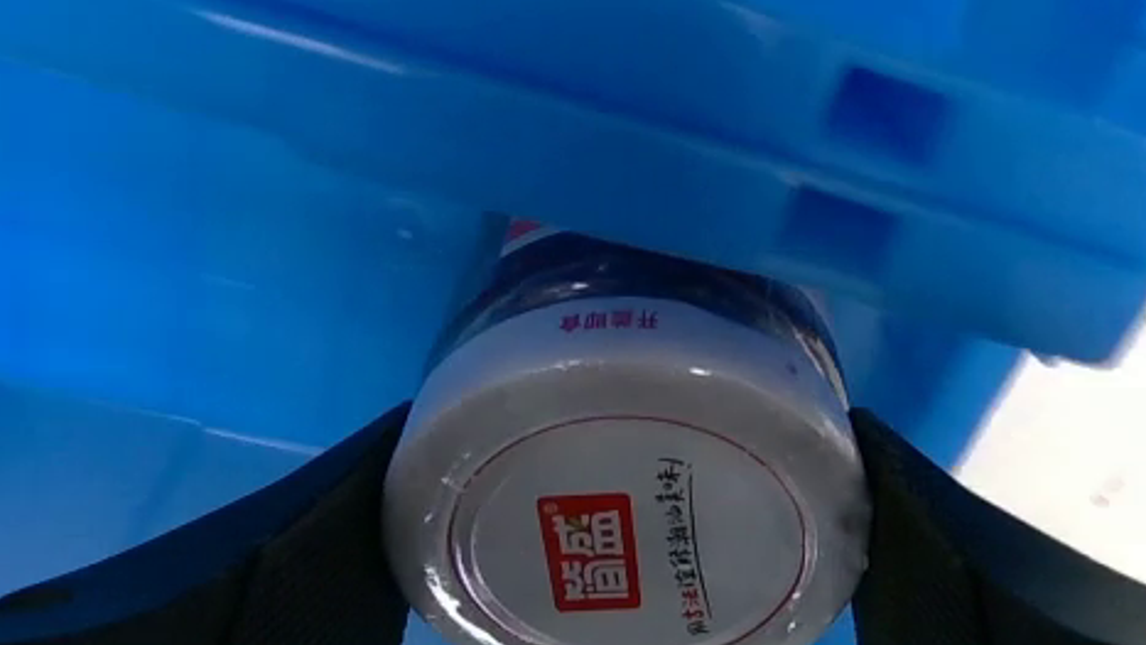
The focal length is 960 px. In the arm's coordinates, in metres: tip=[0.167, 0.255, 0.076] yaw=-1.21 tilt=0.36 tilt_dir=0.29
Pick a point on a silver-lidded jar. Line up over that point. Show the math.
Silver-lidded jar: pixel (624, 499)
Spot straight below the gripper: (637, 430)
Gap right in the image ≈ -0.001 m
Gap up in the image ≈ 0.015 m (measured in the arm's xy plane; from this camera angle, the point appears below the landing spot)
Image right, in the arm's axes = (cos(yaw), sin(yaw)) = (cos(-1.21), sin(-1.21)) = (0.353, -0.936)
Image up, in the arm's axes = (-sin(yaw), cos(yaw)) = (0.936, 0.353)
Move = gap right * image right + gap up * image up = -0.001 * (0.353, -0.936) + 0.015 * (0.936, 0.353) = (0.014, 0.006) m
New position = tip + move = (0.167, 0.255) + (0.014, 0.006) = (0.181, 0.261) m
Length of the move = sqrt(0.014^2 + 0.006^2) = 0.015 m
Lined up before the move (within 0.02 m)? 0.015 < 0.02, so yes
